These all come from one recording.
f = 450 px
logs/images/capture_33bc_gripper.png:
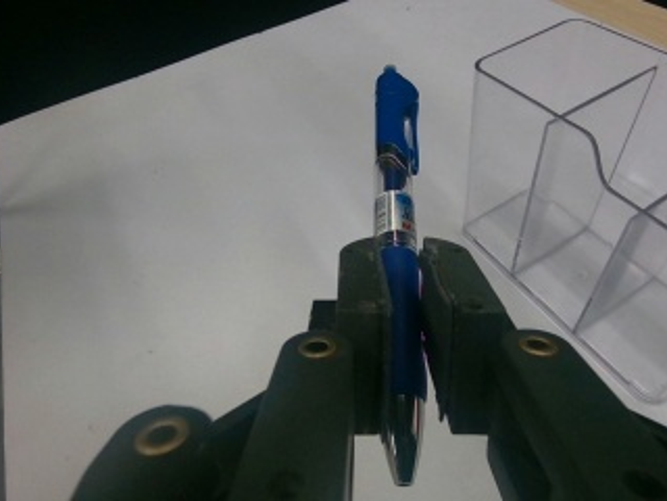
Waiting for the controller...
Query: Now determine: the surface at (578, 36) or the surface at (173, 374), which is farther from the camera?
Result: surface at (173, 374)
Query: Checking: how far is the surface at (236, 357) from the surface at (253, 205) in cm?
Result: 10.6
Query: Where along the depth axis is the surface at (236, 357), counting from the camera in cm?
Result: 22.8
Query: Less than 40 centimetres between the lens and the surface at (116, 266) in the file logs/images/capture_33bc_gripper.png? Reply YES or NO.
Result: YES
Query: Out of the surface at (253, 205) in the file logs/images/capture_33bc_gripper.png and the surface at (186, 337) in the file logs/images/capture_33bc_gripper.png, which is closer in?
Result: surface at (186, 337) in the file logs/images/capture_33bc_gripper.png
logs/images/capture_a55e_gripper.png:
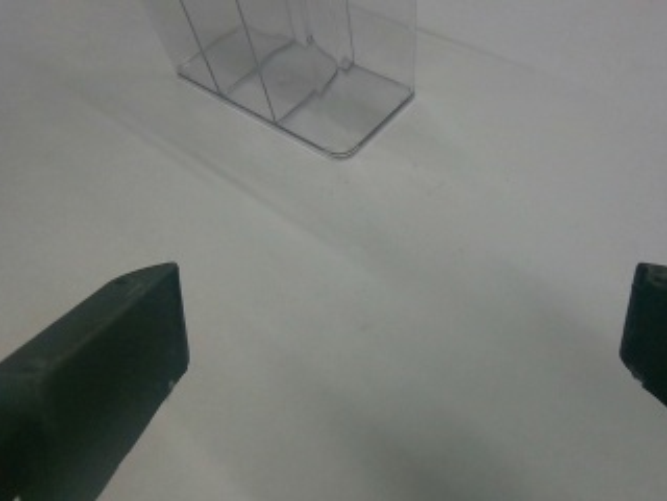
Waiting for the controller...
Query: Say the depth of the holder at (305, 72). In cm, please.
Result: 17.5
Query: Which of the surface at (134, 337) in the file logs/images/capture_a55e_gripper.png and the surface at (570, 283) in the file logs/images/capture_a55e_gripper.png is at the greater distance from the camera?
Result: surface at (570, 283) in the file logs/images/capture_a55e_gripper.png
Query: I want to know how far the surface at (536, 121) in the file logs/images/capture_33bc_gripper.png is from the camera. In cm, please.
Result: 16.0
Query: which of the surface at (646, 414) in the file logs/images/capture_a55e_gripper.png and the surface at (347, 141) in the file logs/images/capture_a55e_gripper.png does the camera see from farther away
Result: surface at (347, 141) in the file logs/images/capture_a55e_gripper.png
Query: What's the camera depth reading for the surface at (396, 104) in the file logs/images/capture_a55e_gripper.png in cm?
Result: 21.8
